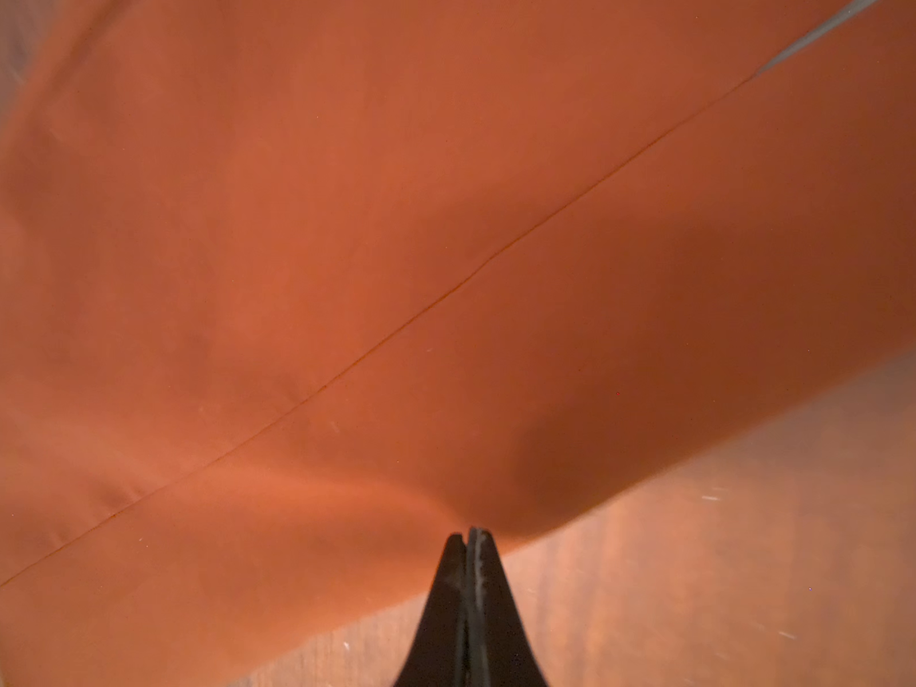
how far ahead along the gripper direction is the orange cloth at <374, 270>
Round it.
6 cm
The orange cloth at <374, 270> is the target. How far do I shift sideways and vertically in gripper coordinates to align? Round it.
3 cm to the left, 5 cm up
